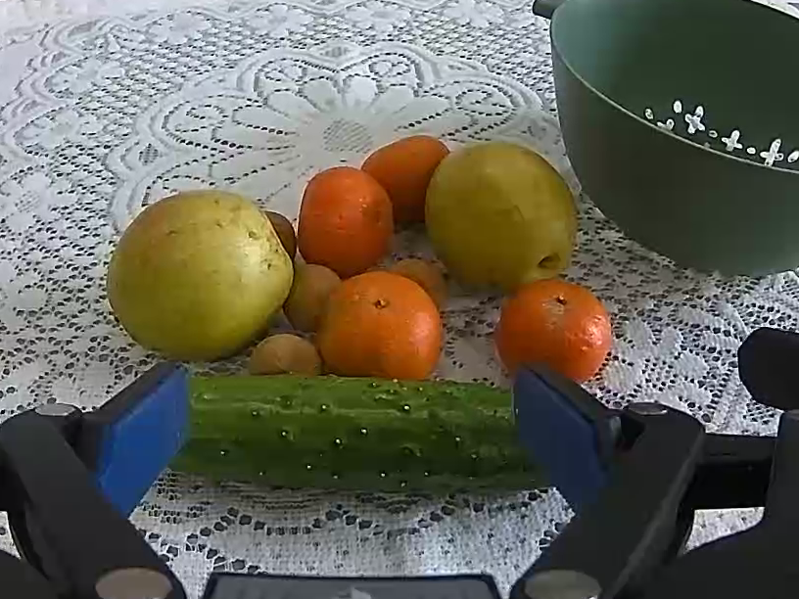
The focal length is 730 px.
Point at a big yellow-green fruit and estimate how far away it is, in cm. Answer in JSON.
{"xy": [202, 270], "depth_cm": 25.3}
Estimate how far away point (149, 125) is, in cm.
42.7
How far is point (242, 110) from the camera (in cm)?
43.7
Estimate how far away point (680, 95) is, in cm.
41.6
